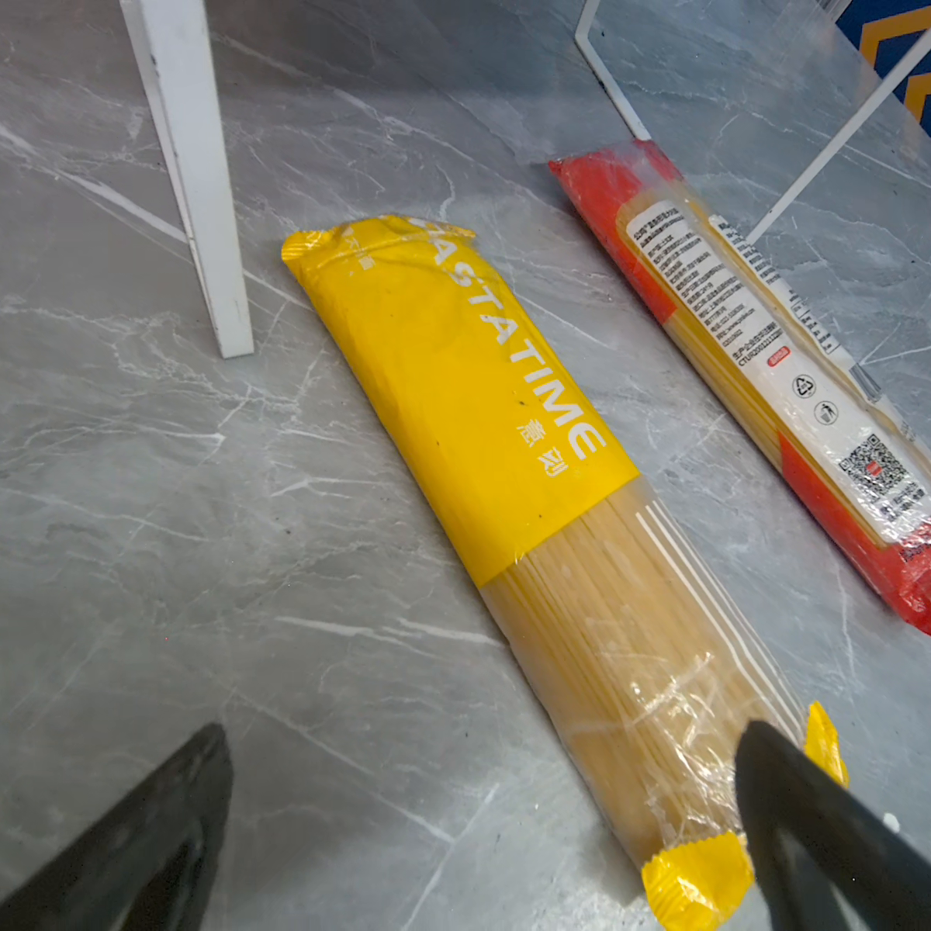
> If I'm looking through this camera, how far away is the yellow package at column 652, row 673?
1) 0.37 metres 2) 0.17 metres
2)
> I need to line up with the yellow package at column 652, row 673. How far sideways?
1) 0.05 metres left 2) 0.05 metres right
2)
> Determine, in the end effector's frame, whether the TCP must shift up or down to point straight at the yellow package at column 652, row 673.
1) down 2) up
1)
